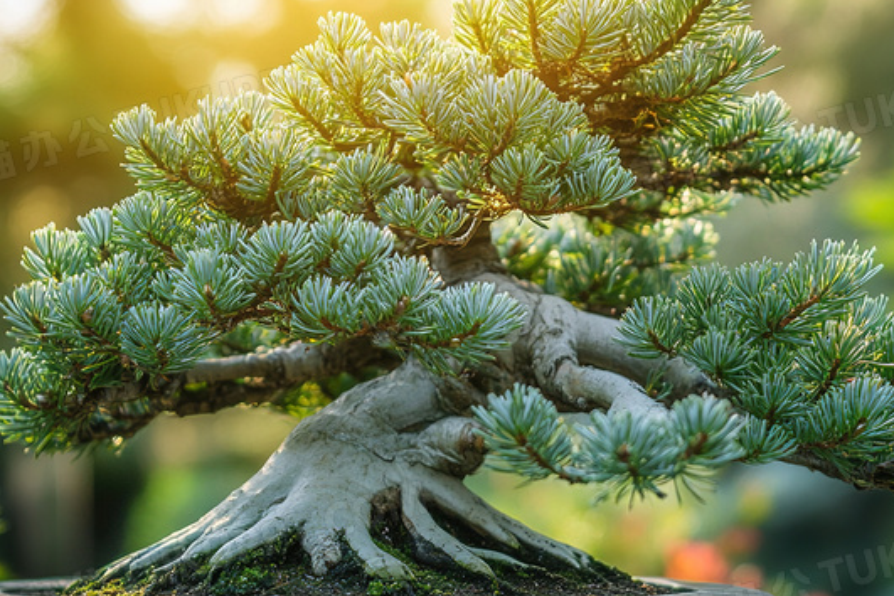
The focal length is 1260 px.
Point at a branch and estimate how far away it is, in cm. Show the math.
Location: (224, 386)
Edge pixels: (76, 430), (386, 352)
Apparent size = √((386 − 76)² + (430 − 352)²) = 320 px
Actual size ≈ 16.3 cm
Distance = focal length × actual size / apparent size = 1260 × 16.3 / 320 = 64.2 cm
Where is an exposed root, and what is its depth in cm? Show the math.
Location: (362, 499)
Edge pixels: (96, 576), (588, 556)
Apparent size = √((588 − 96)² + (576 − 556)²) = 492 px
Actual size ≈ 22.9 cm
Distance = focal length × actual size / apparent size = 1260 × 22.9 / 492 = 58.6 cm
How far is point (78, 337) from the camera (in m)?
0.506
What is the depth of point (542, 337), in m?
0.593
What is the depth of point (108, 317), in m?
0.507
